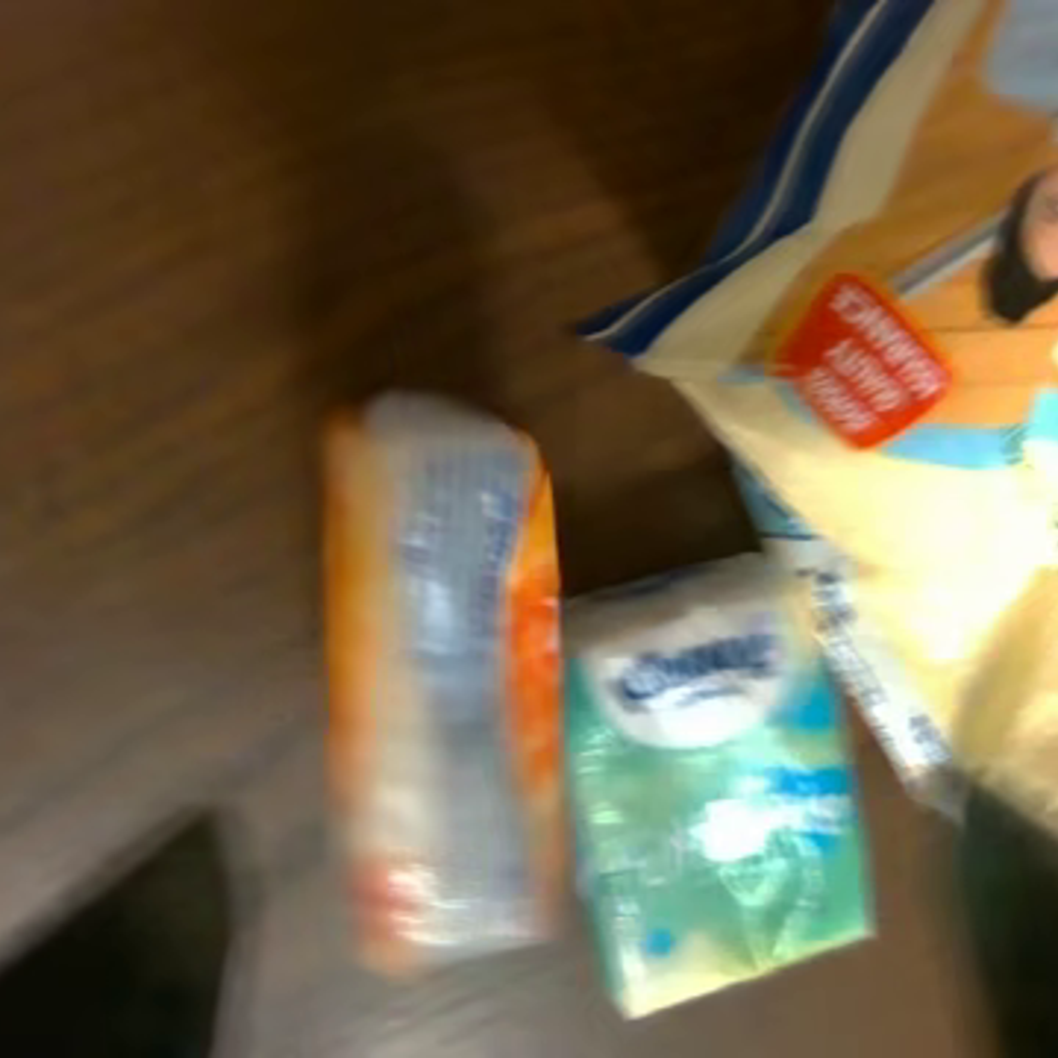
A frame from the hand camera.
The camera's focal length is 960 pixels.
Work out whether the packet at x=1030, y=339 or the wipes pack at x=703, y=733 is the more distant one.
the wipes pack
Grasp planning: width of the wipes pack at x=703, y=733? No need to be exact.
5 cm
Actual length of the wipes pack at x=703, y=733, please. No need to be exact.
8 cm
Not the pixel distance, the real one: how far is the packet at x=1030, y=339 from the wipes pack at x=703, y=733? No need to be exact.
9 cm
